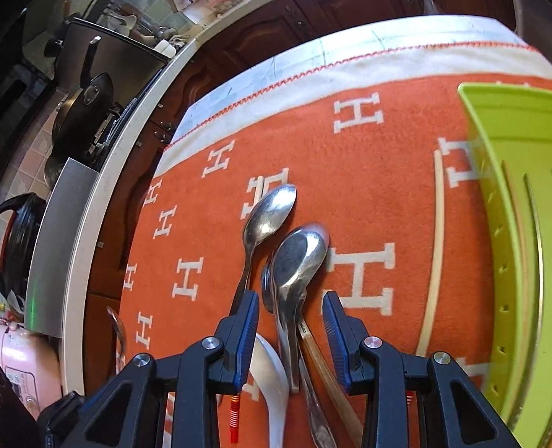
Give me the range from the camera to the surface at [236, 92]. It's about 14.1 inches away.
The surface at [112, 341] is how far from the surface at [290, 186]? ~17.6 inches
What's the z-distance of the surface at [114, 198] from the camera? It's roughly 15.5 inches from the lens.
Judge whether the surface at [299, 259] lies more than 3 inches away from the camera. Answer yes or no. yes
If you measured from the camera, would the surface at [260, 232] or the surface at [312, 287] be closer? Closer: the surface at [312, 287]
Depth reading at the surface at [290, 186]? Roughly 7.7 inches from the viewpoint.
